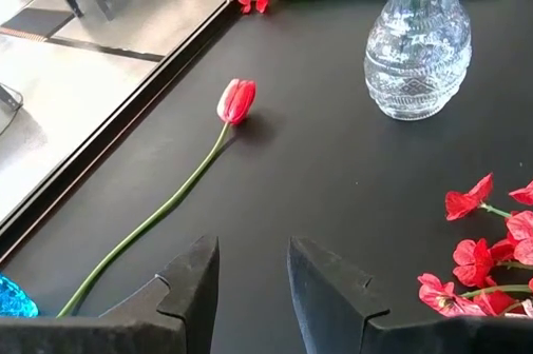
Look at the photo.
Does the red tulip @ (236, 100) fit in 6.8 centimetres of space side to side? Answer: Yes
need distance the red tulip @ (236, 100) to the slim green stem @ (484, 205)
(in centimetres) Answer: About 22.2 centimetres
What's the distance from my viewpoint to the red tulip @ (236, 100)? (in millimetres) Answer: About 340 millimetres
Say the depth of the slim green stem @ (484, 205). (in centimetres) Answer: About 20.8 centimetres
